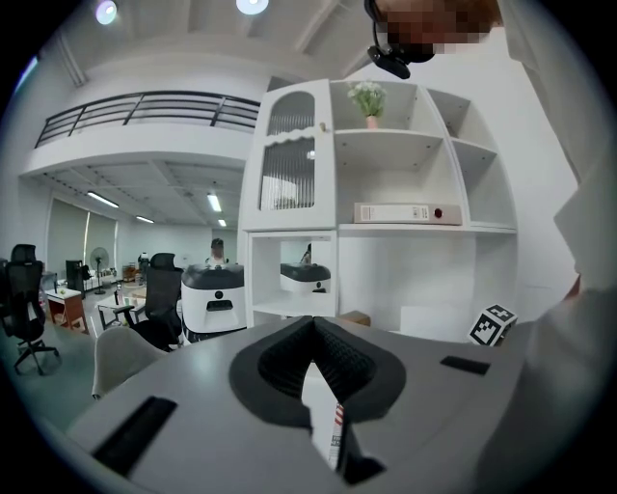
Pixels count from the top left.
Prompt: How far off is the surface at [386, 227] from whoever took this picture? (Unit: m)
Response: 0.360

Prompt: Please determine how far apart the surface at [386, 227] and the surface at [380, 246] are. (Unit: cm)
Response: 78.7

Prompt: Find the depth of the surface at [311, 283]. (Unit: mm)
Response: 1201

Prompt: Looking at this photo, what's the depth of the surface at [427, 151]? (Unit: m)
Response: 0.408

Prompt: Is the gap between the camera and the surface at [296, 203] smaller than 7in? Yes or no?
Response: No.

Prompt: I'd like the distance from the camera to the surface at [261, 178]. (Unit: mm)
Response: 443

